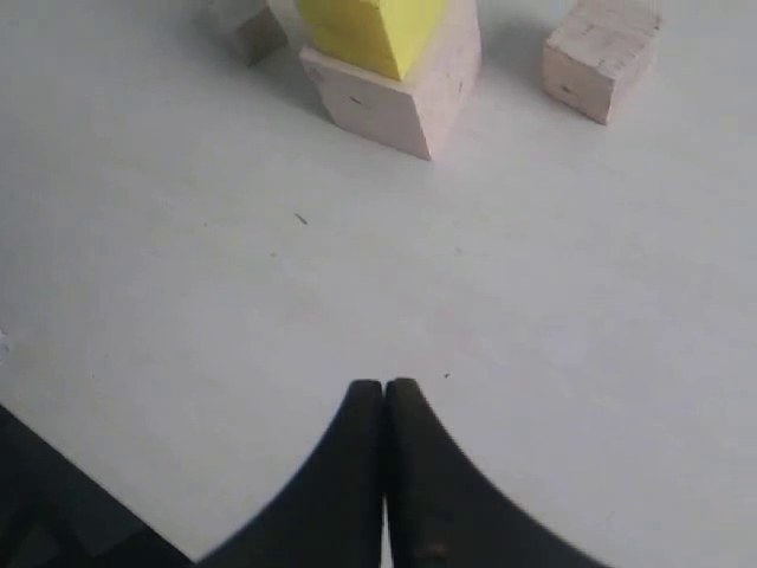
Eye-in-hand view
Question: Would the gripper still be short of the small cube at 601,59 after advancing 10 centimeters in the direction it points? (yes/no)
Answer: Yes

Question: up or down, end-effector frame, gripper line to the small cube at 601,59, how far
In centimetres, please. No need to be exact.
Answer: Up by 6 centimeters

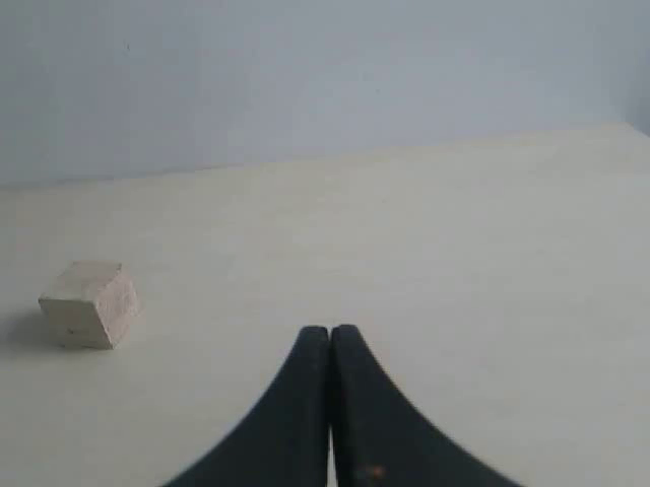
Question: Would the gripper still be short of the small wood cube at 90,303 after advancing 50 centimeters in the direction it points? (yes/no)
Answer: No

